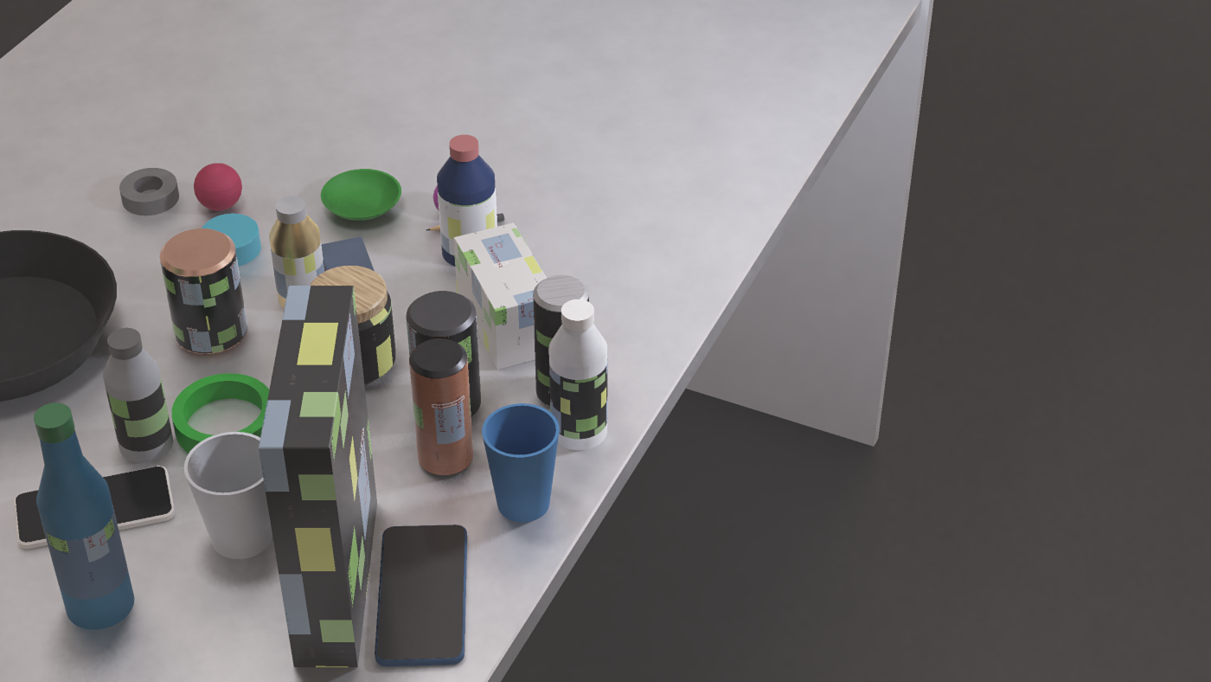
The distance separating the bottle seen at (464, 194) and pixel (121, 267) is roughly thirty-eight centimetres.
The distance separating the can seen at (204, 291) and pixel (233, 524) is roughly twenty-nine centimetres.
The distance separating pixel (842, 628) and pixel (596, 600) is roughly thirty-five centimetres.
The distance separating pixel (531, 234) and pixel (255, 308) is roughly thirty-one centimetres.
Along the camera's viewing axis, pixel (255, 308) is two hundred seven centimetres out.
For pixel (596, 600) versus the can seen at (204, 291), the deeper object is pixel (596, 600).
